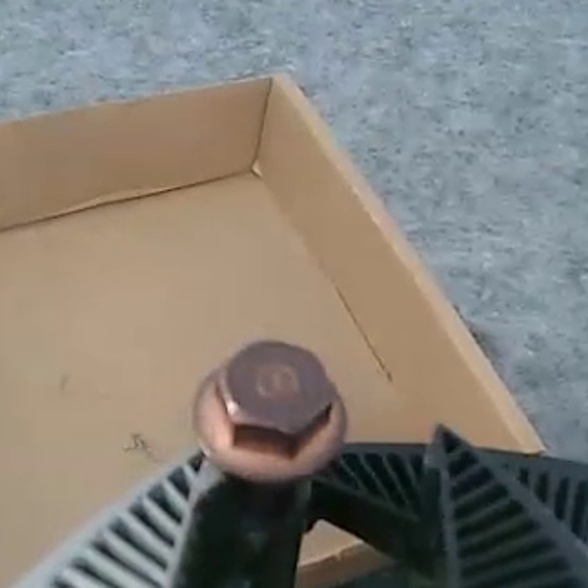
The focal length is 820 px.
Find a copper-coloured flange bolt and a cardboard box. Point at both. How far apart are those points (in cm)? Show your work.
Copper-coloured flange bolt: at (266, 414), depth: about 10.5 cm
Cardboard box: at (11, 299), depth: about 23.7 cm
Difference across the image: about 8.7 cm
Depth difference = 23.7 - 10.5 = 13.2 cm
Total distance = sqrt(difference across the image^2 + depth difference^2) = sqrt(8.7^2 + 13.2^2) = 15.8 cm
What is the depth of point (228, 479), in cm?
10.8
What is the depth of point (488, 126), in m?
0.298
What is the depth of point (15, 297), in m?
0.238
